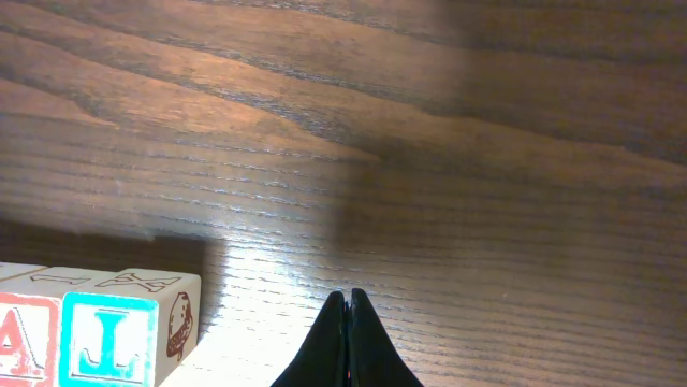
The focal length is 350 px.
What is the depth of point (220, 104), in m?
0.132
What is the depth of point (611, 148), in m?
0.127
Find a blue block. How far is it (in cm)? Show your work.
Position in the image: (108, 321)
Edge pixels: (61, 339), (155, 344)
Size in pixels = √((155 - 61)² + (344 - 339)²) = 94 px
True size ≈ 2.8 cm
Depth = focal length · true size / size in pixels = 350 · 2.8 / 94 = 10.4 cm
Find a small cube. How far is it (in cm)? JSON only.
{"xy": [17, 270], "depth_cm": 12.6}
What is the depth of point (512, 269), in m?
0.129
